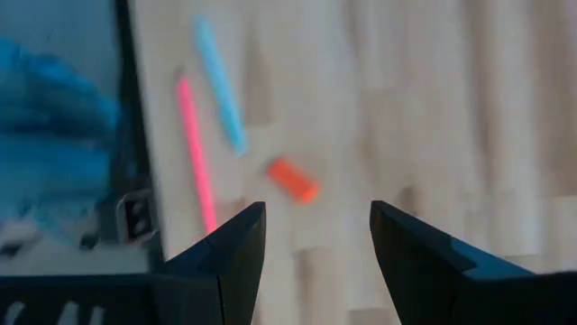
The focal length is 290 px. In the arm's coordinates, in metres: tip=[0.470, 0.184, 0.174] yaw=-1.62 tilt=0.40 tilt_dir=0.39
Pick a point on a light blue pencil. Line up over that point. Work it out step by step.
Light blue pencil: at (218, 81)
Spot straight below the gripper: (337, 182)
Offset right in the picture ≈ -0.118 m
Offset up in the picture ≈ 0.098 m
Picture right, in the arm's axes = (cos(yaw), sin(yaw)) = (cos(-1.62), sin(-1.62)) = (-0.049, -0.999)
Picture up, in the arm's axes = (-sin(yaw), cos(yaw)) = (0.999, -0.049)
Move = offset right × picture right + offset up × picture up = -0.118 × (-0.049, -0.999) + 0.098 × (0.999, -0.049) = (0.104, 0.113) m
Target = tip + move = (0.470, 0.184) + (0.104, 0.113) = (0.574, 0.297) m
Distance to move = √(0.104² + 0.113²) = 0.154 m
Lined up already (within 0.02 m)? 0.154 ≥ 0.02, so no
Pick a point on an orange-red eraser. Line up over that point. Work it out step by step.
Orange-red eraser: at (292, 179)
Spot straight below the gripper: (337, 182)
Offset right in the picture ≈ -0.043 m
Offset up in the picture ≈ 0.003 m
Picture right, in the arm's axes = (cos(yaw), sin(yaw)) = (cos(-1.62), sin(-1.62)) = (-0.049, -0.999)
Picture up, in the arm's axes = (-sin(yaw), cos(yaw)) = (0.999, -0.049)
Move = offset right × picture right + offset up × picture up = -0.043 × (-0.049, -0.999) + 0.003 × (0.999, -0.049) = (0.005, 0.043) m
Target = tip + move = (0.470, 0.184) + (0.005, 0.043) = (0.475, 0.227) m
Distance to move = √(0.005² + 0.043²) = 0.043 m
Lined up already (within 0.02 m)? 0.043 ≥ 0.02, so no
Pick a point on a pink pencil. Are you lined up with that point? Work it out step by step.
Pink pencil: at (194, 154)
Spot straight below the gripper: (337, 182)
Offset right in the picture ≈ -0.143 m
Offset up in the picture ≈ 0.026 m
Picture right, in the arm's axes = (cos(yaw), sin(yaw)) = (cos(-1.62), sin(-1.62)) = (-0.049, -0.999)
Picture up, in the arm's axes = (-sin(yaw), cos(yaw)) = (0.999, -0.049)
Move = offset right × picture right + offset up × picture up = -0.143 × (-0.049, -0.999) + 0.026 × (0.999, -0.049) = (0.033, 0.142) m
Target = tip + move = (0.470, 0.184) + (0.033, 0.142) = (0.503, 0.326) m
Distance to move = √(0.033² + 0.142²) = 0.146 m
Lined up (within 0.02 m)? 0.146 ≥ 0.02, so no
